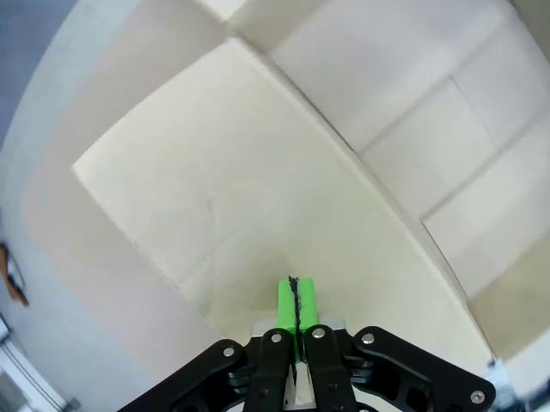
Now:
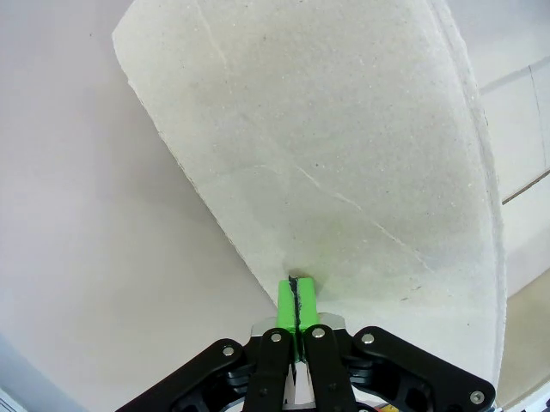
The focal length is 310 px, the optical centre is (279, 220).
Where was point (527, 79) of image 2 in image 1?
[449, 88]
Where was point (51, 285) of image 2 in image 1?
[158, 294]
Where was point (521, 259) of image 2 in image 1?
[504, 231]
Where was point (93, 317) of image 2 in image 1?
[188, 314]
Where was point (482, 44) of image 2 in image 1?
[400, 79]
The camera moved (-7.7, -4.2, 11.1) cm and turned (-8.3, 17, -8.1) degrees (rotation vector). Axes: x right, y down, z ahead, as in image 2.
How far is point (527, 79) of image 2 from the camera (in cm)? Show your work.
Match in image 1: (449, 88)
Lens distortion: too large to triangulate
Depth ≈ 15.7 cm
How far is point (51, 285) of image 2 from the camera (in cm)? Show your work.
Match in image 1: (158, 294)
Lens distortion: too large to triangulate
Depth ≈ 21.9 cm
